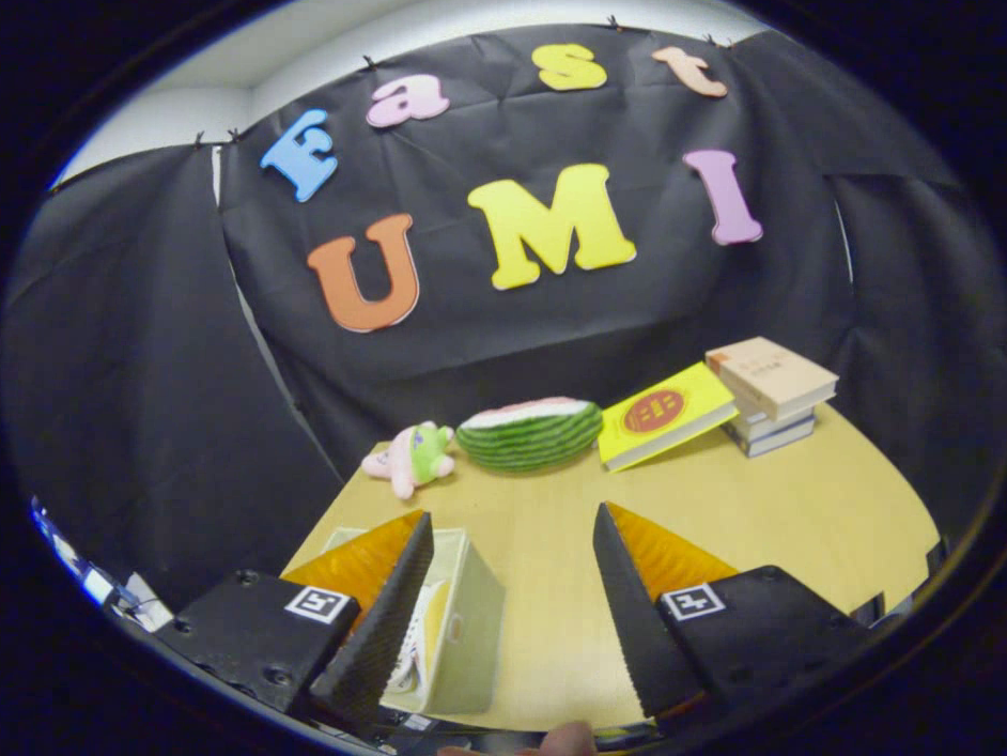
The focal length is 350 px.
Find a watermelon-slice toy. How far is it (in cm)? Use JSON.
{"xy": [529, 432], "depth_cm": 61.4}
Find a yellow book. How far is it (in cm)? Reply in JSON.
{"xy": [665, 414], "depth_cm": 59.8}
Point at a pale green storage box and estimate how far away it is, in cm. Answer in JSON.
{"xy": [465, 628], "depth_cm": 25.6}
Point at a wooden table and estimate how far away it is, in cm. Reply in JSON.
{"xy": [775, 510], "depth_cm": 36.6}
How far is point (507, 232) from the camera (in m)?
0.734
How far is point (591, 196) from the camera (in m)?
0.675
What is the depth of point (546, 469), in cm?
67.2
